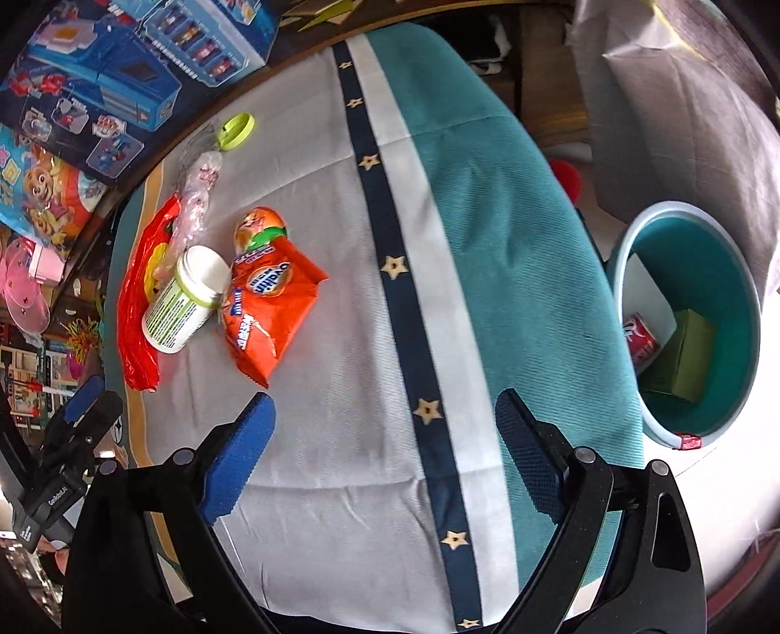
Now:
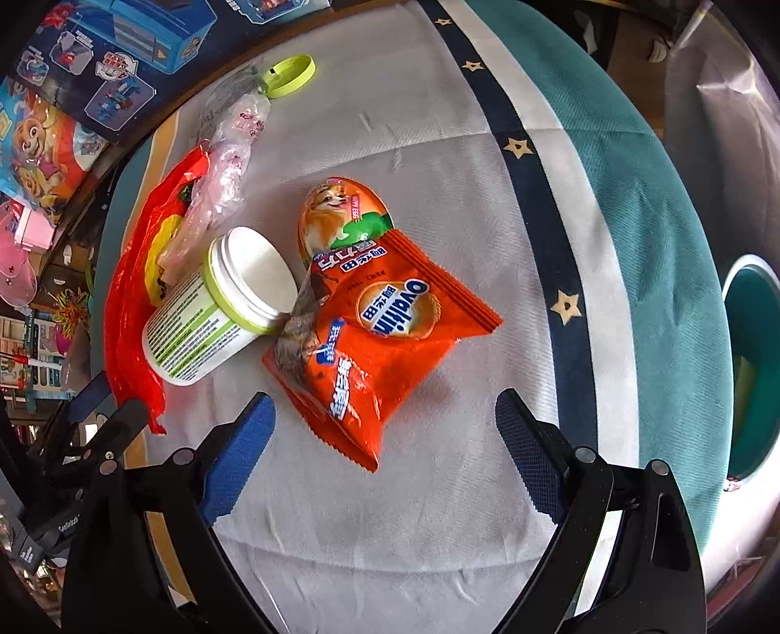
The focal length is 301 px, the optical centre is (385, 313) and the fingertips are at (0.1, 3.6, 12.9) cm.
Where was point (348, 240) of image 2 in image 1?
[255, 245]
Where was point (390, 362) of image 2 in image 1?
[275, 315]
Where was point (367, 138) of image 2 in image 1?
[278, 176]
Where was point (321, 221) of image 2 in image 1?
[240, 236]
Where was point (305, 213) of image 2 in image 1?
[235, 233]
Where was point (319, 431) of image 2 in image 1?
[241, 368]
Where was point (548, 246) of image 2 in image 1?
[383, 227]
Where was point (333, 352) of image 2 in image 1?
[240, 310]
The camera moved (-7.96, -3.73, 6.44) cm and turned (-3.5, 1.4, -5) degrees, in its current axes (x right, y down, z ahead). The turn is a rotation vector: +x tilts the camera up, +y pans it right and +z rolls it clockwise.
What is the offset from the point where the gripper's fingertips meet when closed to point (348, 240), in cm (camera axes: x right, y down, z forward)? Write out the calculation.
In image 1: (255, 245)
Lens distortion: too large to triangulate
Depth by eye: about 13.3 cm
Right of the camera = (x - centre x) * depth / focal length = (348 - 385) * 13.3 / 301 = -1.6 cm
Down from the camera = (y - centre y) * depth / focal length = (240 - 313) * 13.3 / 301 = -3.2 cm
From the fingertips = (right, down, depth) - fingertips = (-1.6, -3.2, 13.3) - (0.1, 3.6, 12.9) = (-1.7, -6.8, 0.4) cm
Between the fingers? no
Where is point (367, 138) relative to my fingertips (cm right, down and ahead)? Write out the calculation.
In image 1: (278, 176)
Lens distortion: too large to triangulate
Depth by eye: about 16.3 cm
Right of the camera: about -1.1 cm
Down from the camera: about -10.8 cm
From the fingertips = (right, down, depth) - fingertips = (-1.1, -10.8, 16.3) - (0.1, 3.6, 12.9) = (-1.2, -14.4, 3.4) cm
Between the fingers? no
